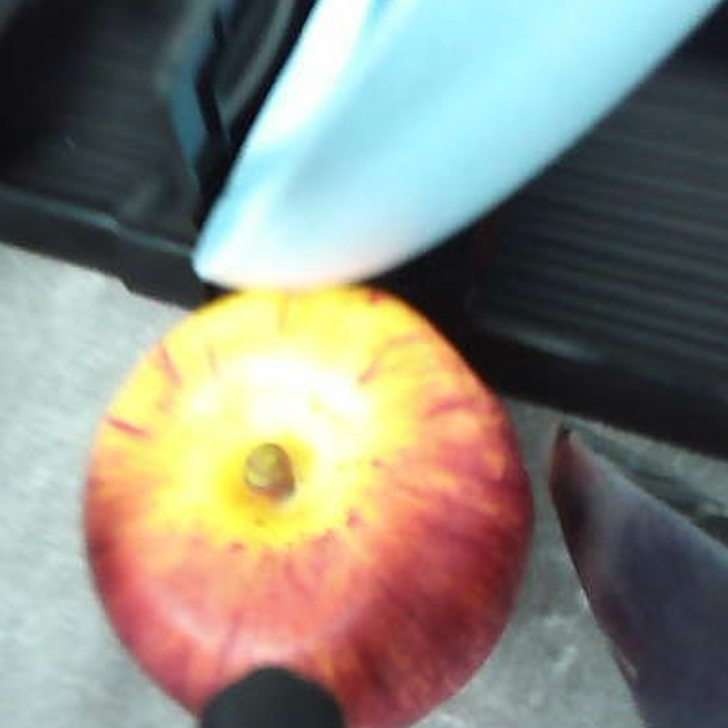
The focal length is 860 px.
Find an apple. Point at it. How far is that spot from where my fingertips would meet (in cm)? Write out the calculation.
Where the fingertips would meet: pixel (257, 446), depth ≈ 13.4 cm
Apple: pixel (308, 497), depth ≈ 11.6 cm
Ahead = object depth - fingertip depth = 11.6 - 13.4 = -1.8 cm
Right of the fingertips ≈ 0.7 cm
Down from the fingertips ≈ 0.4 cm
Straight-line distance = sqrt(ahead^2 + right^2 + down^2) = sqrt((-1.8)^2 + 0.7^2 + 0.4^2) = 2.0 cm
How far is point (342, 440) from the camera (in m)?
0.118
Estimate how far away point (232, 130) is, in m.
0.166
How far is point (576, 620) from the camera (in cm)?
16.0
